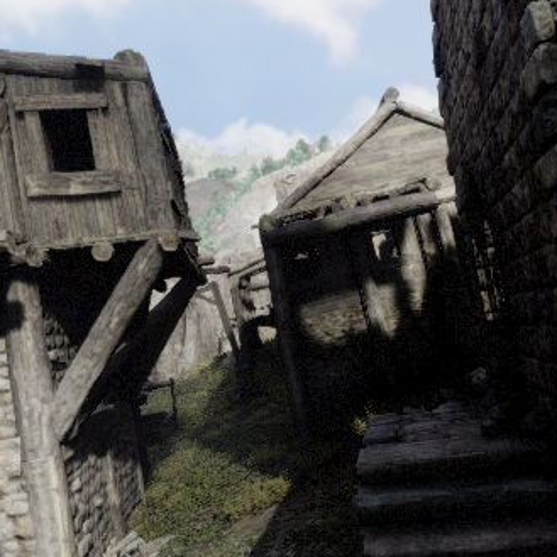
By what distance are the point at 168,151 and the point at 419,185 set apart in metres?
7.24

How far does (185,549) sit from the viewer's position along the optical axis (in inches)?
347

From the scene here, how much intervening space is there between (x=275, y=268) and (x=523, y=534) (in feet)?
30.7

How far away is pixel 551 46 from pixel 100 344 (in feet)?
21.5

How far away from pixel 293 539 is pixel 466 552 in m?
3.33

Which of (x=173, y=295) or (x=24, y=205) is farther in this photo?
(x=173, y=295)

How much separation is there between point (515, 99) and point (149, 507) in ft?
35.0

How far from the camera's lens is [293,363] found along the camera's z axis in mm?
13647

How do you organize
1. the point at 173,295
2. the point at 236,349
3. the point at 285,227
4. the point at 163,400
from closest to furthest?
the point at 173,295 < the point at 285,227 < the point at 236,349 < the point at 163,400

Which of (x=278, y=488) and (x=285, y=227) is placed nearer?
(x=278, y=488)

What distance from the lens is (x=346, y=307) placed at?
1597 centimetres

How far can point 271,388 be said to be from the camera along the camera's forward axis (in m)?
21.0

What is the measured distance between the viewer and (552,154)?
4774 millimetres

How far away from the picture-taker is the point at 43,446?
7.49 m

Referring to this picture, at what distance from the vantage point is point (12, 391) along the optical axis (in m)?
7.59

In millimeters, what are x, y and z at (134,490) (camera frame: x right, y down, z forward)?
(-3110, 4615, 11677)

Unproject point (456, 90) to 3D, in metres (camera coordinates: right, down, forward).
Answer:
(2.92, -3.06, 8.93)

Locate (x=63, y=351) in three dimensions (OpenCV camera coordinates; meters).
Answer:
(-3.57, 1.23, 9.02)

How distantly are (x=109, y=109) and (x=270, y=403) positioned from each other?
516 inches

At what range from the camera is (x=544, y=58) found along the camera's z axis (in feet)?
15.5

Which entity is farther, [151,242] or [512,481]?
[151,242]

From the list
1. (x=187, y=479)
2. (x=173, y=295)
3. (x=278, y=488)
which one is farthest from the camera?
(x=187, y=479)

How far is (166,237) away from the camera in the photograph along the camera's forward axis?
796 cm
